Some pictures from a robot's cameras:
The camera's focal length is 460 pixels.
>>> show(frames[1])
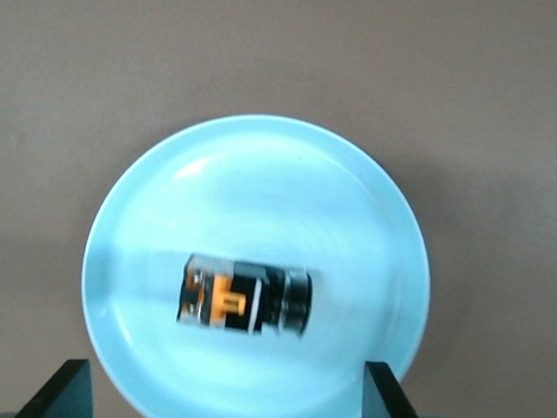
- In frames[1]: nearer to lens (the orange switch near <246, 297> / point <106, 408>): orange switch near <246, 297>
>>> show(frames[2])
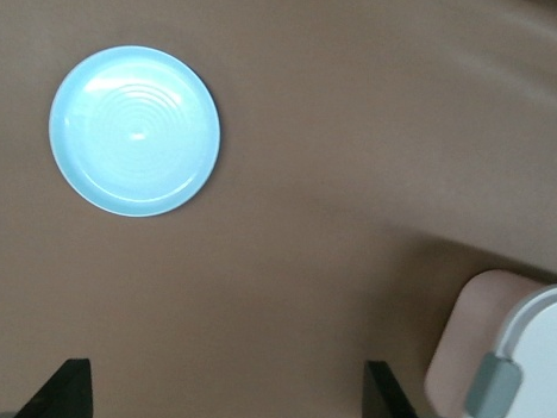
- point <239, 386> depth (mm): 578
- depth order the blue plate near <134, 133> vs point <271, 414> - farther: point <271, 414>
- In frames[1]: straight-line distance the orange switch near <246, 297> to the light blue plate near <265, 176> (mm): 66
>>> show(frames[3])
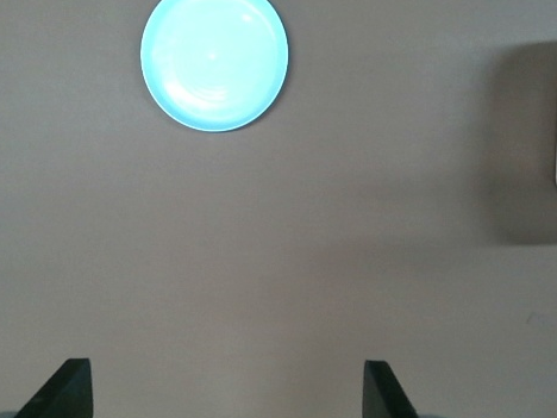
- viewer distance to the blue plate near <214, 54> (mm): 581
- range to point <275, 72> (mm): 579
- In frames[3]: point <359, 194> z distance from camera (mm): 617
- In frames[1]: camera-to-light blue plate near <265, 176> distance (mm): 252
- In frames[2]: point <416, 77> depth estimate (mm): 541
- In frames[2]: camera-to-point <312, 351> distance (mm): 581
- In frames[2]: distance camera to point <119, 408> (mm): 566
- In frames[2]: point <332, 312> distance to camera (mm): 575
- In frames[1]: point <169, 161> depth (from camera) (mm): 246
